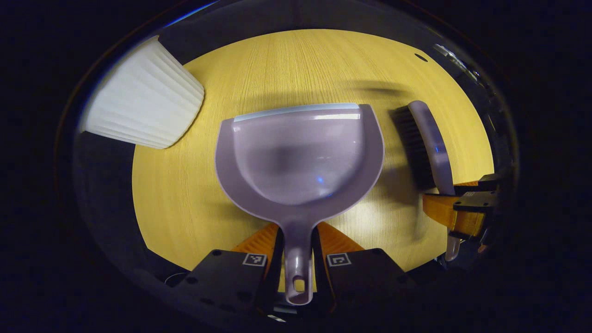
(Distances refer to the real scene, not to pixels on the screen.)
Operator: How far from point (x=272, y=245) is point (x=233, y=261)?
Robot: 3.5 cm.
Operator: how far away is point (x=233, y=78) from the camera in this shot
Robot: 22.1 cm.
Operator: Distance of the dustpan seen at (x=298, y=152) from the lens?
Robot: 16.8 cm.
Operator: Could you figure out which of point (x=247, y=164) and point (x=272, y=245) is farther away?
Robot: Point (x=247, y=164).
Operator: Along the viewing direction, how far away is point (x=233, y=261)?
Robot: 6.7 cm.
